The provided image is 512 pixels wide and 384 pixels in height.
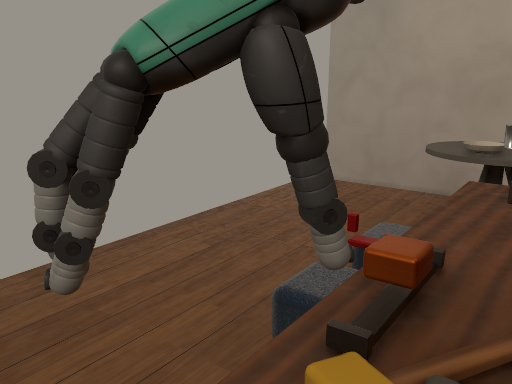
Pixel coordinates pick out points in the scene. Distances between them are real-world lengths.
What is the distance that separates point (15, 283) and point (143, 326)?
36.05 inches

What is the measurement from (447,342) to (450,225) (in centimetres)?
50.4

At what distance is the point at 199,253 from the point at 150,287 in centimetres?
53.9

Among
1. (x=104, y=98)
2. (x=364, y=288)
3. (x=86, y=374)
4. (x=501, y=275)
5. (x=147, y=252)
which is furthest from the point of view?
(x=147, y=252)

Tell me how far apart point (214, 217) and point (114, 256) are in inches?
39.97

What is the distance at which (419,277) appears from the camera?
0.607 meters

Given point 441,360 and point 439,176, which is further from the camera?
point 439,176

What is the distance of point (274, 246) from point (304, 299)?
1308mm

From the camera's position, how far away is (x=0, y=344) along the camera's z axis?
1.937 meters

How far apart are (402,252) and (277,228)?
2.855 m

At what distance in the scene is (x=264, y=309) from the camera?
88.35 inches

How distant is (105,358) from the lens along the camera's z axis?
184.5cm

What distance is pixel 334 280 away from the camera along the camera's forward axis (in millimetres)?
1912

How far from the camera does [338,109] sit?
4959 millimetres

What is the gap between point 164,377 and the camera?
1730 millimetres

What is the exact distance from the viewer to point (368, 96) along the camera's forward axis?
473.9 cm

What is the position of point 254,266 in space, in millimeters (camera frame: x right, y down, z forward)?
(-9, 446, 2758)

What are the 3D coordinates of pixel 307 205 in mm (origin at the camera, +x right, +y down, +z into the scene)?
(22, 6, 199)

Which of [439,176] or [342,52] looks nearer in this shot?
[439,176]

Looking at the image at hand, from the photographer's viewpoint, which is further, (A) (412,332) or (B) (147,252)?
(B) (147,252)

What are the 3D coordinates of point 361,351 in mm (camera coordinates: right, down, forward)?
(118, 179, 516)

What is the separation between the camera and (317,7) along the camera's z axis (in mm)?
177

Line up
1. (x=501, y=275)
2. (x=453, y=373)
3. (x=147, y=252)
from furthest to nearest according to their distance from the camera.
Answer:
1. (x=147, y=252)
2. (x=501, y=275)
3. (x=453, y=373)
